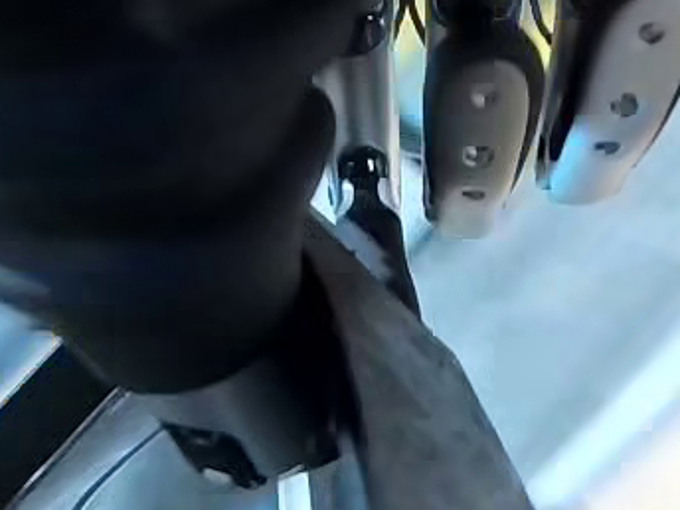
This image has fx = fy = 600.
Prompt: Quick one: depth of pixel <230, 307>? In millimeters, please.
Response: 76mm

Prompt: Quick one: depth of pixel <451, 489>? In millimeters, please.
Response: 60mm

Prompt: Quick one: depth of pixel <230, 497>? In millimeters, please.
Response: 114mm

